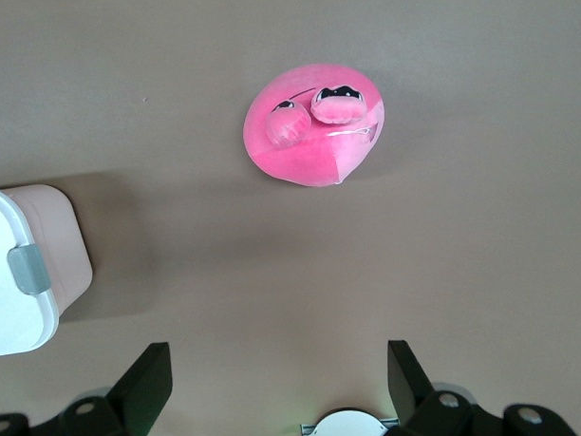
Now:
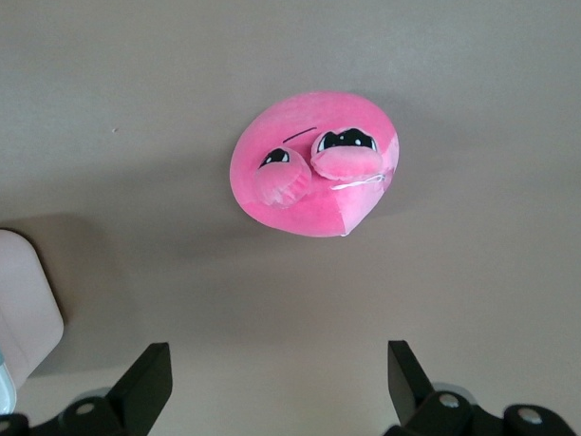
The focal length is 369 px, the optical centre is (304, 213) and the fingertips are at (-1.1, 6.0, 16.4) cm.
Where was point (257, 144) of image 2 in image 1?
[268, 102]
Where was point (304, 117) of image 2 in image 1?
[306, 81]
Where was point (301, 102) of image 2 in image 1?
[304, 70]
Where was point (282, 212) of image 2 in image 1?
[287, 156]
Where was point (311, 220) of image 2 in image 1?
[310, 163]
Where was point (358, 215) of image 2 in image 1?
[349, 161]
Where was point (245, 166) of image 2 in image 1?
[257, 121]
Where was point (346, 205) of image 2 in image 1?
[339, 150]
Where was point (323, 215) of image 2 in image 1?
[320, 159]
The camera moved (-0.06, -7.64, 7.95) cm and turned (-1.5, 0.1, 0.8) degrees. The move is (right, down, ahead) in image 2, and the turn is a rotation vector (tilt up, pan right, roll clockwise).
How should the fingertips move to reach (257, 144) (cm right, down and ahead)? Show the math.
Same point in image 1: (268, 102)
Lens distortion: small
With the camera's turn undone = (268, 102) rotated by (1.5, -0.1, -0.8) degrees = (265, 92)
Shift in y = 92 - 144 = -52 px
Pixels from centre = 92 - 213 = -121 px
Depth = (focal length * move down - pixels from centre * move ahead) / shift = (369 * (-7.64) - (-121) * 7.95) / (-52) = (-2819.16 - (-961.95)) / (-52) = -1857.21 / (-52) = 35.7 cm
Right of the camera = (x - centre x) * depth / focal length = (257 - 304) * 35.7 / 369 = -4.5 cm
Down from the camera = (y - centre y) * depth / focal length = (144 - 213) * 35.7 / 369 = -6.7 cm
Offset = (right, down, depth) - fingertips = (-4.5, -6.7, 35.7) - (-1.1, 6.0, 16.4) = (-3.4, -12.7, 19.3) cm
Between the fingers? no
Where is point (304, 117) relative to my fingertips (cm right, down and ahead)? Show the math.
Same point in image 1: (306, 81)
Lens distortion: small
With the camera's turn undone = (306, 81) rotated by (1.5, -0.1, -0.8) degrees = (303, 70)
Shift in y = 70 - 117 = -47 px
Pixels from centre = 70 - 213 = -143 px
Depth = (focal length * move down - pixels from centre * move ahead) / shift = (369 * (-7.64) - (-143) * 7.95) / (-47) = (-2819.16 - (-1136.85)) / (-47) = -1682.31 / (-47) = 35.8 cm
Right of the camera = (x - centre x) * depth / focal length = (304 - 304) * 35.8 / 369 = 0.0 cm
Down from the camera = (y - centre y) * depth / focal length = (117 - 213) * 35.8 / 369 = -9.3 cm
Offset = (right, down, depth) - fingertips = (0.0, -9.3, 35.8) - (-1.1, 6.0, 16.4) = (1.1, -15.3, 19.4) cm
Between the fingers? no
